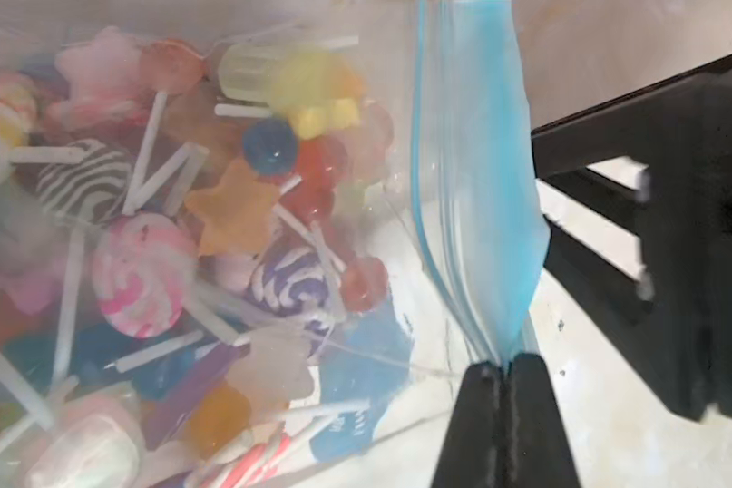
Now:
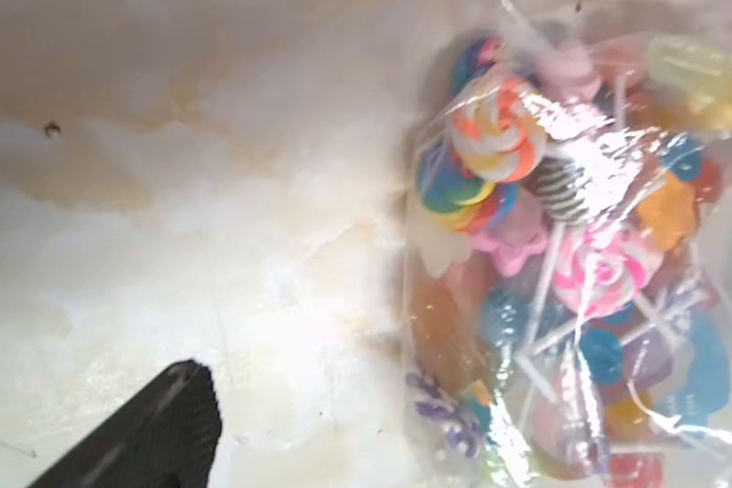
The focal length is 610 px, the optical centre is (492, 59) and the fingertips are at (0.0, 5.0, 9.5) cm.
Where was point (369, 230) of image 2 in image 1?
out of view
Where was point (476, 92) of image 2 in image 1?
out of view
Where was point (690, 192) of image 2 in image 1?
[269, 184]
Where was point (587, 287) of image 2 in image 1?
[130, 305]
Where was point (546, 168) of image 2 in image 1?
[38, 176]
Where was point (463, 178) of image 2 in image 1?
out of view
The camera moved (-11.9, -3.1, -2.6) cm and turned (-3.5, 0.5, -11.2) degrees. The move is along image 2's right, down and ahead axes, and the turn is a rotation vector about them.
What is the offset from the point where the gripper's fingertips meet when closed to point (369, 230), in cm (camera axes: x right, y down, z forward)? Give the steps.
Same point in image 1: out of view, so can't triangulate
Depth ≈ 16.3 cm
Right of the camera ≈ -3.3 cm
Down from the camera ≈ 4.3 cm
Offset = (right, down, depth) - fingertips = (-3.3, 4.3, 16.3) - (0.0, 5.0, 9.5) = (-3.3, -0.7, 6.8) cm
Between the fingers? no
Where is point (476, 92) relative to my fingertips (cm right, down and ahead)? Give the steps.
Same point in image 1: out of view, so can't triangulate
Depth ≈ 16.3 cm
Right of the camera = (x - centre x) * depth / focal length = (476 - 492) * 16.3 / 610 = -0.4 cm
Down from the camera = (y - centre y) * depth / focal length = (92 - 59) * 16.3 / 610 = 0.9 cm
Offset = (right, down, depth) - fingertips = (-0.4, 0.9, 16.3) - (0.0, 5.0, 9.5) = (-0.4, -4.1, 6.8) cm
Between the fingers? no
